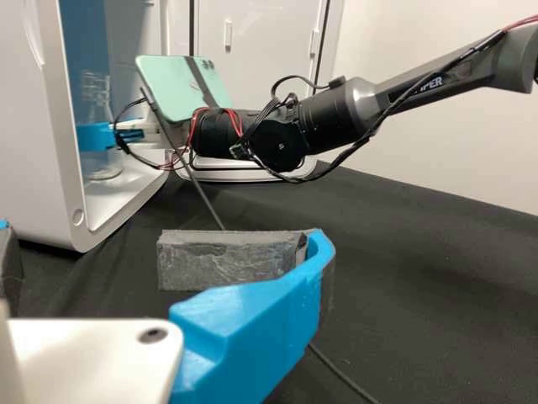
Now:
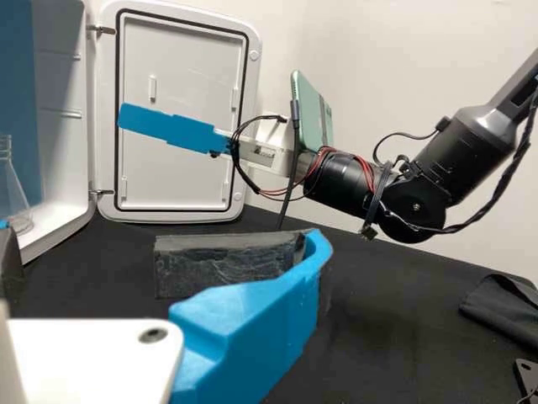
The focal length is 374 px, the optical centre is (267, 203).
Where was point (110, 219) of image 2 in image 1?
[185, 178]
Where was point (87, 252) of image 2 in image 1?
[172, 215]
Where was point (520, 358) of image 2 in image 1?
out of view
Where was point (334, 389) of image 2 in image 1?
[458, 371]
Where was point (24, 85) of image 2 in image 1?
[97, 36]
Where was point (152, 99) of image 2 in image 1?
[227, 47]
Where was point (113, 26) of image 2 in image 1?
out of view
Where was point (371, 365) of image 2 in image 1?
[489, 344]
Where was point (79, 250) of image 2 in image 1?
[163, 212]
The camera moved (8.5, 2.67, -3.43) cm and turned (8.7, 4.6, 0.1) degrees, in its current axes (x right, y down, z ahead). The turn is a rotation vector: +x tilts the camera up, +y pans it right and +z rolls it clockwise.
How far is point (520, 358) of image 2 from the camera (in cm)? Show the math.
In image 1: out of view, so can't triangulate
Estimated depth ≈ 48.0 cm
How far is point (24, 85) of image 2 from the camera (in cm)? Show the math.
In image 1: (97, 36)
Lens distortion: too large to triangulate
Estimated depth ≈ 57.3 cm
